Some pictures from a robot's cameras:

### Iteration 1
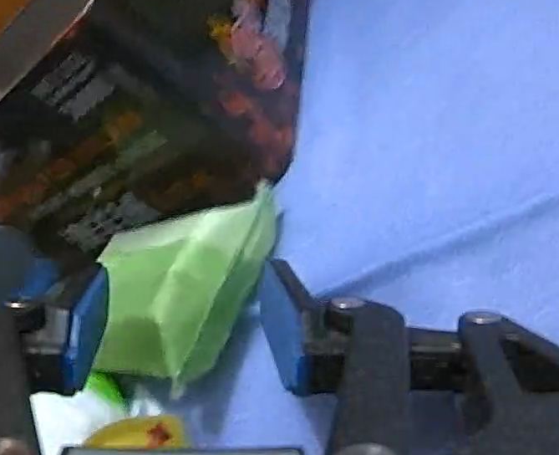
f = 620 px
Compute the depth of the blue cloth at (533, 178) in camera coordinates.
134 mm
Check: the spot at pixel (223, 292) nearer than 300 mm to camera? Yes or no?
yes

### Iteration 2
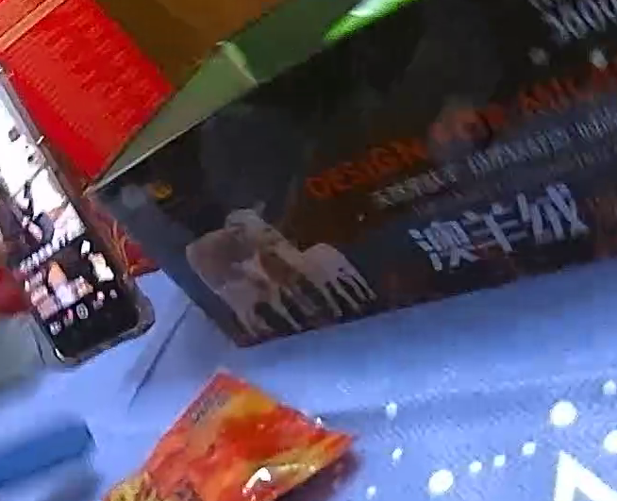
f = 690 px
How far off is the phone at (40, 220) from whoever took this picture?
339 mm

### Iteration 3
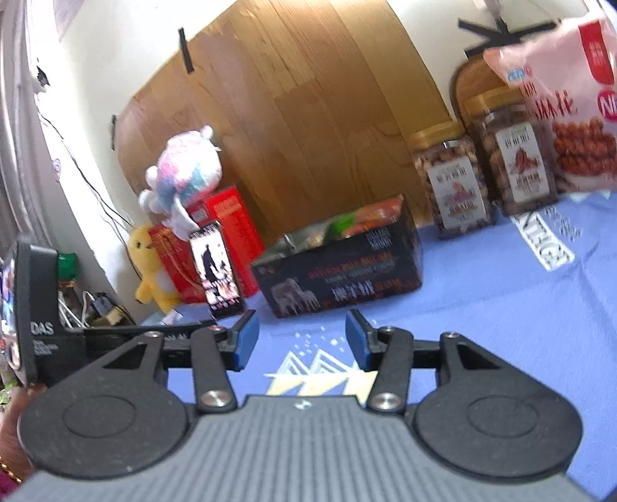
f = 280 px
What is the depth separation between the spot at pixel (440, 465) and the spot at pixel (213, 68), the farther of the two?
437 mm
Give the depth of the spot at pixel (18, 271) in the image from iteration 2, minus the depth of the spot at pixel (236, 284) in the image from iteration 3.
-97 mm
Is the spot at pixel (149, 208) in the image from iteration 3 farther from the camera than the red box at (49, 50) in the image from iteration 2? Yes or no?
yes
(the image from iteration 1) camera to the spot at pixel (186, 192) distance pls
214 mm
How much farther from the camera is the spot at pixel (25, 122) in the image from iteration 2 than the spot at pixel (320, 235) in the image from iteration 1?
144 mm
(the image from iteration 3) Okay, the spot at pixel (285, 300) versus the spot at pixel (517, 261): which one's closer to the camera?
the spot at pixel (517, 261)
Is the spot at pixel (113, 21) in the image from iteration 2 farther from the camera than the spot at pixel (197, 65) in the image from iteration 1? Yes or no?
yes
